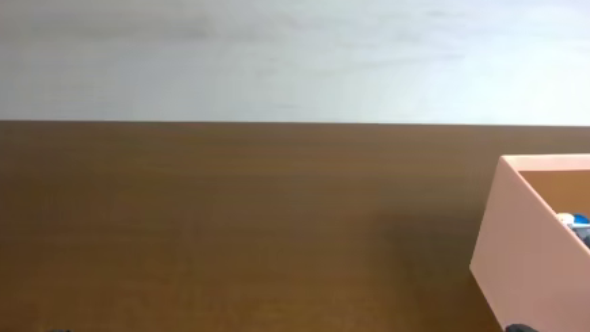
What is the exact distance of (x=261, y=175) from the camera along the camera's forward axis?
0.496m

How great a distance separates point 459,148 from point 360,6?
21.4 centimetres

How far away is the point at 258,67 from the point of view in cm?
59.3

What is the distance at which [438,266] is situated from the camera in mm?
358

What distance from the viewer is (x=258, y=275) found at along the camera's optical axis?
0.349 m

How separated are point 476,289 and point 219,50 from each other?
0.424 metres

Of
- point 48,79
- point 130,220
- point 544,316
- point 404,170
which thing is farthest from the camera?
point 48,79

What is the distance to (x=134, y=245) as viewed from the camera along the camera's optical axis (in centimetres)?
38.4

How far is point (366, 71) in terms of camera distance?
0.588 meters

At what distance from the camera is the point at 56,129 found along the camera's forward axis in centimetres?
61.9

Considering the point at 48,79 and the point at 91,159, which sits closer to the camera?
the point at 91,159

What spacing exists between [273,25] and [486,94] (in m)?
0.297

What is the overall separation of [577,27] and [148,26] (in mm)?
536

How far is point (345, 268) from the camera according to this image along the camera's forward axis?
35.7 cm

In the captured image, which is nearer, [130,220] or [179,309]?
[179,309]

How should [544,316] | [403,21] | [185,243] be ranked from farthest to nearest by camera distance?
[403,21] > [185,243] > [544,316]

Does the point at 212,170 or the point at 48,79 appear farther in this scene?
the point at 48,79

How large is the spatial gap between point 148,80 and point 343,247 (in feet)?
1.251

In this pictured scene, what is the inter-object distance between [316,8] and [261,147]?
183 mm

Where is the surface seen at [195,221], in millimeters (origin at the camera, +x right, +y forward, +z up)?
(-95, 418, -53)

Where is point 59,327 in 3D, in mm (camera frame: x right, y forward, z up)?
(-168, 303, -114)

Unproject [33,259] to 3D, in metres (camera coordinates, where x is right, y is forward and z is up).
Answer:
(-0.224, 0.368, -0.080)

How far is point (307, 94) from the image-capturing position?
1.994 ft
